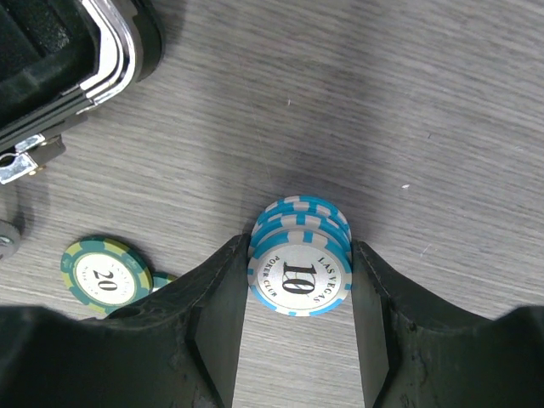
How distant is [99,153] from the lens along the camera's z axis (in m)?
0.141

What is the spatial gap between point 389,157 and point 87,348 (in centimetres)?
11.2

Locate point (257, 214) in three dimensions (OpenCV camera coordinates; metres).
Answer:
(-0.005, 0.004, 0.148)

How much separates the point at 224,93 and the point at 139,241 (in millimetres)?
74

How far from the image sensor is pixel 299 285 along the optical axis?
5.34 inches

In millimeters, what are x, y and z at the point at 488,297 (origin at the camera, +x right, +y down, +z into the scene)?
(99, 43, 158)

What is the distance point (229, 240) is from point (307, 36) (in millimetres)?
76

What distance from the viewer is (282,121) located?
0.128 meters

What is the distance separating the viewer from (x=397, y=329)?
71mm

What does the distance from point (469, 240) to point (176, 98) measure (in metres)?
0.126

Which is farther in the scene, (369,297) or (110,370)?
(369,297)

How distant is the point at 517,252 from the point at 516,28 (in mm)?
89

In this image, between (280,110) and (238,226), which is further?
(238,226)

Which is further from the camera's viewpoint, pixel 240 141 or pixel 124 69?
pixel 240 141

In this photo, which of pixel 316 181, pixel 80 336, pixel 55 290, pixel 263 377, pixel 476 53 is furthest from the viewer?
pixel 263 377

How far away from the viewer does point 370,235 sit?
0.485 feet

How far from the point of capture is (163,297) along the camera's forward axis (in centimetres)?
8.7

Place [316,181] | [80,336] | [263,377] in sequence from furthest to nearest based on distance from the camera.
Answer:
1. [263,377]
2. [316,181]
3. [80,336]

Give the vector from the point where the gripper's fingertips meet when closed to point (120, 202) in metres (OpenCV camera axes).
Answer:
(-0.070, -0.018, 0.001)

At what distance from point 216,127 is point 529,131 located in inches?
4.34

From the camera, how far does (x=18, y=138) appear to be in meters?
0.102

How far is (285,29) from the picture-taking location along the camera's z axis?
0.371ft

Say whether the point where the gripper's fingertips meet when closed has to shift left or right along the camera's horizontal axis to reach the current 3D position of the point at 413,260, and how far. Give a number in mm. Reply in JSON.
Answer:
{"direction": "right", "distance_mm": 49}

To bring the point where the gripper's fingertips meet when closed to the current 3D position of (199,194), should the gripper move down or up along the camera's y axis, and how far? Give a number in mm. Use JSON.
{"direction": "up", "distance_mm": 21}

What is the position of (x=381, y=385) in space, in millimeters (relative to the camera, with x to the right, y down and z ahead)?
(26, 43, 85)

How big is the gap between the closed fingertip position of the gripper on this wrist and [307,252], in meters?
0.021

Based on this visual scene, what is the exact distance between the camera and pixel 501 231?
5.56 inches
